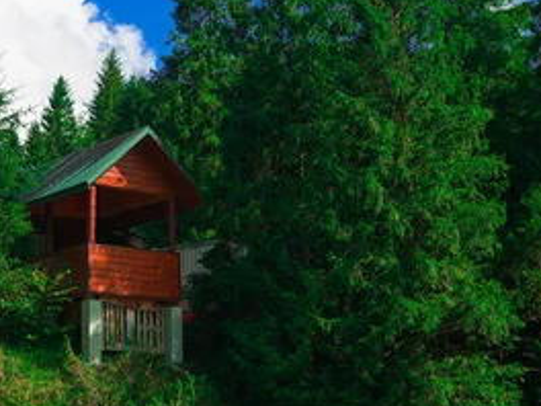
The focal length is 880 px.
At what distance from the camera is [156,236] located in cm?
3076

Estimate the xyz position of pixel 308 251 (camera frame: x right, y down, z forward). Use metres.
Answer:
(0.88, 1.14, 21.69)

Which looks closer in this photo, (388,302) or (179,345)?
(388,302)

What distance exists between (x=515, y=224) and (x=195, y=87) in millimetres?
17639

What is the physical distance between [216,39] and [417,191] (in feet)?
64.2

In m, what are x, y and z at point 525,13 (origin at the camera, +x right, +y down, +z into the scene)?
(7.38, -5.56, 26.53)

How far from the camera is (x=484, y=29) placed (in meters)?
26.5

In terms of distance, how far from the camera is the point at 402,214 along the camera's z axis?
19954mm

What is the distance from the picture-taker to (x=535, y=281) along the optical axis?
2063cm

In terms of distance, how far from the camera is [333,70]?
72.1 ft

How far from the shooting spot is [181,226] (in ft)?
102

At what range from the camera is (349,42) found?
2253 cm

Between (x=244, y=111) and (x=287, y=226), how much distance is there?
3.98m

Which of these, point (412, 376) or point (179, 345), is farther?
point (179, 345)

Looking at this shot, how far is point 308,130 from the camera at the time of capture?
21.1 m

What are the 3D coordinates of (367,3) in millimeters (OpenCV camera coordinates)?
(2356, -4886, 21669)

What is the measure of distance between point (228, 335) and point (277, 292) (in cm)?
196

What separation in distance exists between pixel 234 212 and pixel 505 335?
23.3ft

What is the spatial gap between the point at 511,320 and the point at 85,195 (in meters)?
11.5

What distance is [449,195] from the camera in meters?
20.1
